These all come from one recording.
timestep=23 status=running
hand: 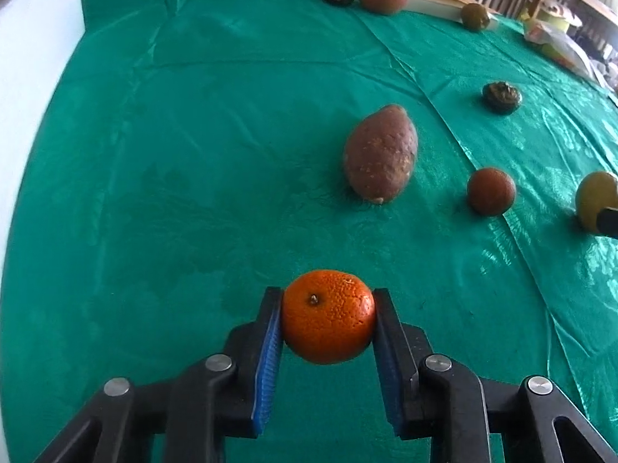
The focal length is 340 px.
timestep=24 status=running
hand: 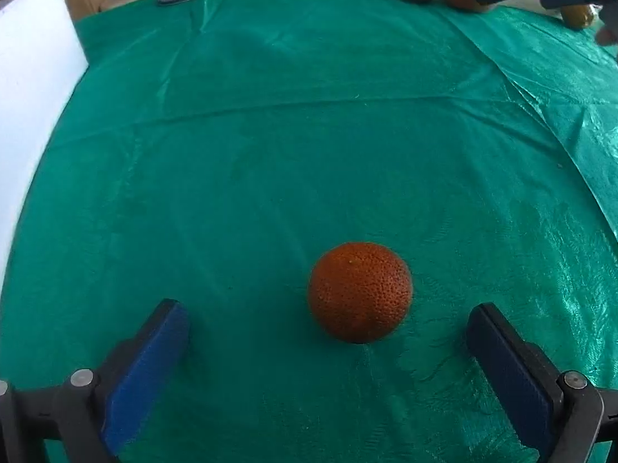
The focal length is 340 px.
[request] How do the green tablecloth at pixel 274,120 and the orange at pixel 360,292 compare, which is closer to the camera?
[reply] orange
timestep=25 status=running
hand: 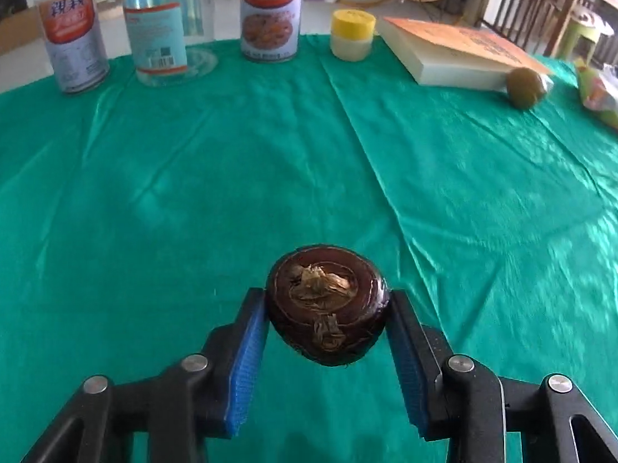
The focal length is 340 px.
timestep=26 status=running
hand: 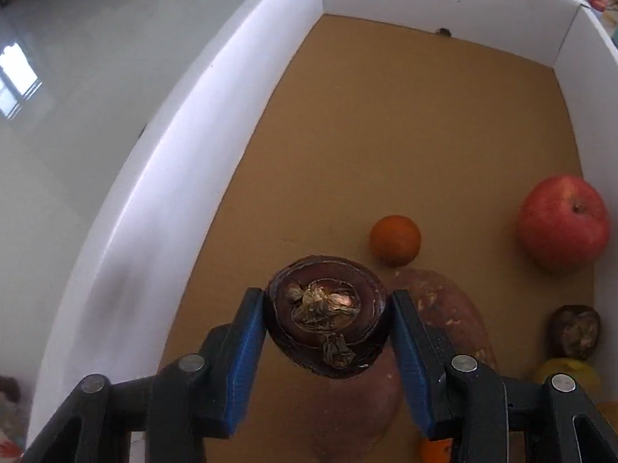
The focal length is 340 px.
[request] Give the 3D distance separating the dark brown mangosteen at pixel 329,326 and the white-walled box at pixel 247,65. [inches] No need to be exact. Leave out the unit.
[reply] 7
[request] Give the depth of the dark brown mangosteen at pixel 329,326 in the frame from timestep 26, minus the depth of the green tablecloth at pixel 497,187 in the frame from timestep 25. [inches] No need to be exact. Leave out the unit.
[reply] -6
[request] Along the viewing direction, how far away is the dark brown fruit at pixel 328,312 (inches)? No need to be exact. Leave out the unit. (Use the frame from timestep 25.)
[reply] 4
